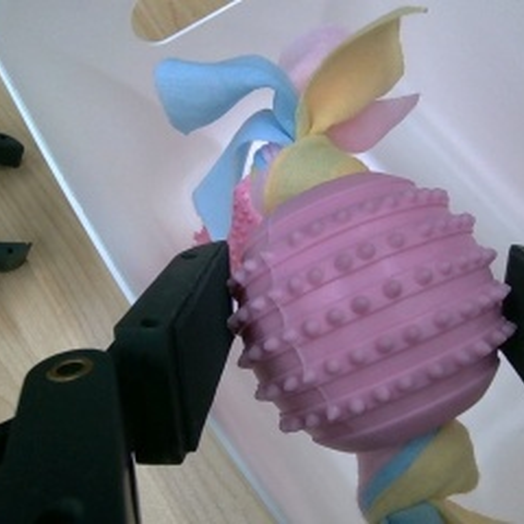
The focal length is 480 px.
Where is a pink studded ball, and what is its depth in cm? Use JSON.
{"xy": [370, 322], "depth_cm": 7.9}
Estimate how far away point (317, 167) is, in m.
0.10
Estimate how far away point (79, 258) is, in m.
0.28
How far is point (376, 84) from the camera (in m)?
0.12
